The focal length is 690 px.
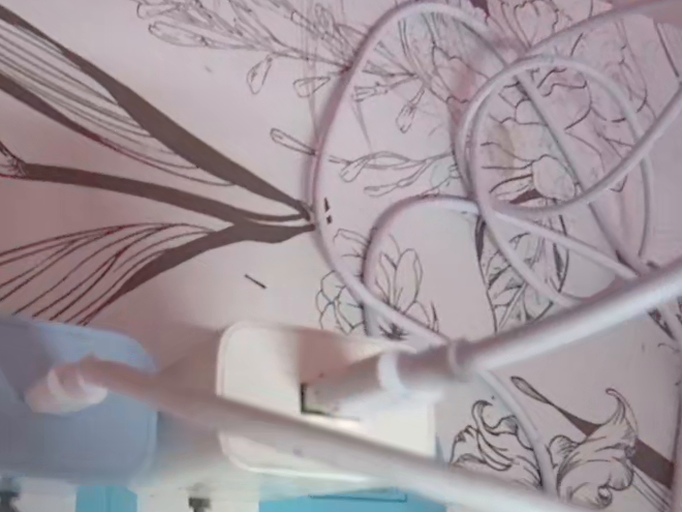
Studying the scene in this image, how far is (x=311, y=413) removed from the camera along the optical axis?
127mm

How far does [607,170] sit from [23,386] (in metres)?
0.298

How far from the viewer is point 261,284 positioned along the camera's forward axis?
23.7cm

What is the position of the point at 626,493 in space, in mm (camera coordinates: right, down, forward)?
(103, 87, 300)

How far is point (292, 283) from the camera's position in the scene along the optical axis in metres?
0.244

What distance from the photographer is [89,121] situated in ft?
0.719

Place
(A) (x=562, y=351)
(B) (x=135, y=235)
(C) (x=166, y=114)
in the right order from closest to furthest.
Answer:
1. (B) (x=135, y=235)
2. (C) (x=166, y=114)
3. (A) (x=562, y=351)

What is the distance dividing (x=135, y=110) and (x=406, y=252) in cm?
11.0

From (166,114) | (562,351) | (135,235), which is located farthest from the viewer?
(562,351)

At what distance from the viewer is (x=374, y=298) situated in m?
0.256

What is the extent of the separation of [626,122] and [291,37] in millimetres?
172

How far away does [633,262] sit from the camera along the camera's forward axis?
0.345m

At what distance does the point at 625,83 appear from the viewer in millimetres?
386

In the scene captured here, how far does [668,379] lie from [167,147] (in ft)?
0.746

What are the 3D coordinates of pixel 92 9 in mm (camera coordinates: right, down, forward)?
(-84, -78, 234)

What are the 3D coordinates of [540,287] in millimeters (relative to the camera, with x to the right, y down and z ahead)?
(71, 14, 305)

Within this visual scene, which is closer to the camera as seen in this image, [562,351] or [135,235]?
[135,235]

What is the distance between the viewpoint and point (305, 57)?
0.281 m

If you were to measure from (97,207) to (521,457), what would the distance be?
0.174 meters

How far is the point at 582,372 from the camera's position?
1.010ft

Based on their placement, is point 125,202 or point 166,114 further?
point 166,114
